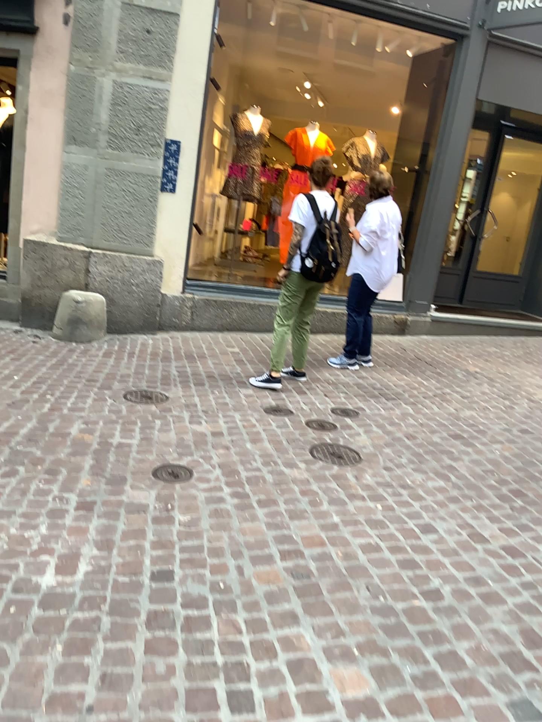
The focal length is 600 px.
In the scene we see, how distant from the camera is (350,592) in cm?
214

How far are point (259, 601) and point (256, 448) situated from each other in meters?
1.34

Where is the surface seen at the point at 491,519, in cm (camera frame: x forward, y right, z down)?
(277, 102, 76)

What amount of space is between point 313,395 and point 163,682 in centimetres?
286

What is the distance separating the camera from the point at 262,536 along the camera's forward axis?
245cm

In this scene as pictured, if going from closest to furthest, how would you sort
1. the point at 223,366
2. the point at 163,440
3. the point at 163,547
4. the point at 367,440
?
the point at 163,547 → the point at 163,440 → the point at 367,440 → the point at 223,366

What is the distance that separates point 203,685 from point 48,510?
1.15 m

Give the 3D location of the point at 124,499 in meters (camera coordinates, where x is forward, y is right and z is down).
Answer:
(2.64, -0.64, 0.64)

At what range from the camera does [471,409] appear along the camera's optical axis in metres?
4.37

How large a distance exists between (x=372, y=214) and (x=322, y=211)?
0.76 m

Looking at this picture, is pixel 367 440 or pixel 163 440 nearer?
pixel 163 440

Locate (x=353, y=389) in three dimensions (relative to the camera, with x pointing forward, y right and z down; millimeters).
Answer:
(4594, 633, 276)

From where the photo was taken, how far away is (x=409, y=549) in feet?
8.03

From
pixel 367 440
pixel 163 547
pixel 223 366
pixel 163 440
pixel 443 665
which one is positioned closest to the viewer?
pixel 443 665

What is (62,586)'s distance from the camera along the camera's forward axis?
2.01m

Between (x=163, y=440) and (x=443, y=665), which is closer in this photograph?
(x=443, y=665)

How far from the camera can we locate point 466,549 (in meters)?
2.49

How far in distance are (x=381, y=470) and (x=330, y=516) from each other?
25.0 inches

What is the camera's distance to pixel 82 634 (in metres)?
1.80

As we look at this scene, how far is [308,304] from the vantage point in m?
4.47

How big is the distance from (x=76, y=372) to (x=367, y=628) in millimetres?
3068

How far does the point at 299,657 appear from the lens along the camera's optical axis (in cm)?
180

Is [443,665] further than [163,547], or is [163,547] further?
[163,547]
